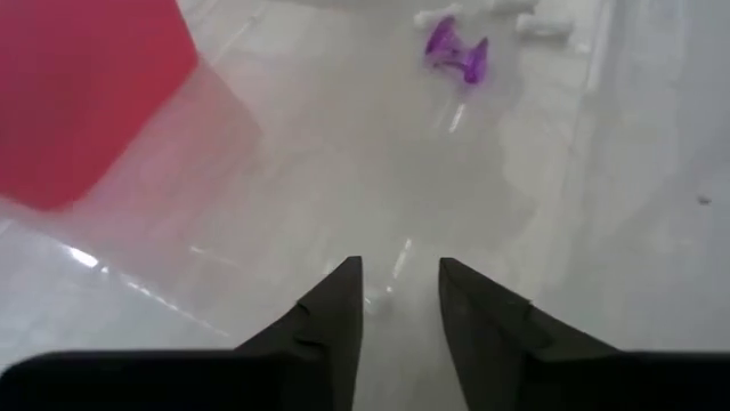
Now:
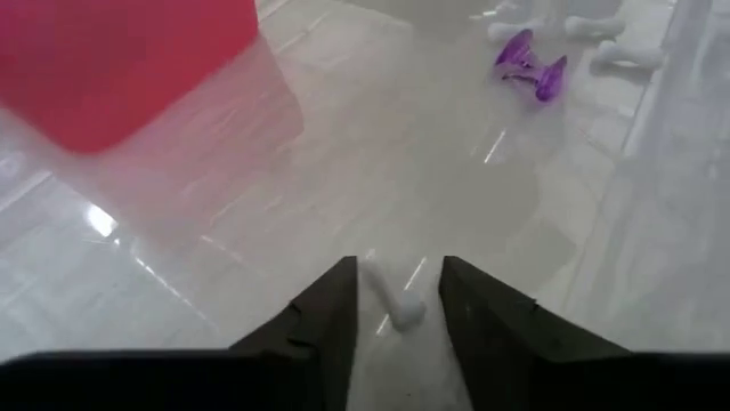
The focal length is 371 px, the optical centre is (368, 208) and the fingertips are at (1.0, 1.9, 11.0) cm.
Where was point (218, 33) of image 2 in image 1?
[161, 67]
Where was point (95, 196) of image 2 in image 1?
[74, 244]
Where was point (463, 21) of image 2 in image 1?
[391, 7]
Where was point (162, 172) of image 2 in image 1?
[135, 210]
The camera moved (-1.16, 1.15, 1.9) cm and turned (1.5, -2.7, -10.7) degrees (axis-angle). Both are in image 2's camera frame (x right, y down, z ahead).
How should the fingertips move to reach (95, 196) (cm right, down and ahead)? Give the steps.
Same point in image 1: (74, 244)
Lens distortion: small
Without the rotation = (74, 244) rotated by (-1.5, 2.7, 10.7) degrees = (99, 201)
Shift in y = 201 − 196 = 5 px, too small to triangulate
Depth by eye ≈ 13.1 cm
Right of the camera ≈ -9.8 cm
Down from the camera ≈ -0.4 cm
From the fingertips = (right, down, depth) − fingertips = (-9.8, -0.4, 13.1) − (1.0, 1.9, 11.0) = (-10.8, -2.3, 2.1) cm
Is that point where the fingertips would close? no
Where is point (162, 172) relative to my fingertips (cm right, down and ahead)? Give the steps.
Same point in image 1: (135, 210)
Lens distortion: small
Without the rotation = (135, 210) rotated by (-1.5, 2.7, 10.7) degrees = (161, 179)
Shift in y = 179 − 172 = 7 px, too small to triangulate
Depth by eye ≈ 13.5 cm
Right of the camera = (x − centre x) × depth / focal length = (162 − 368) × 13.5 / 371 = -7.5 cm
Down from the camera = (y − centre y) × depth / focal length = (172 − 208) × 13.5 / 371 = -1.3 cm
From the fingertips = (right, down, depth) − fingertips = (-7.5, -1.3, 13.5) − (1.0, 1.9, 11.0) = (-8.5, -3.2, 2.5) cm
Is that point where the fingertips would close? no
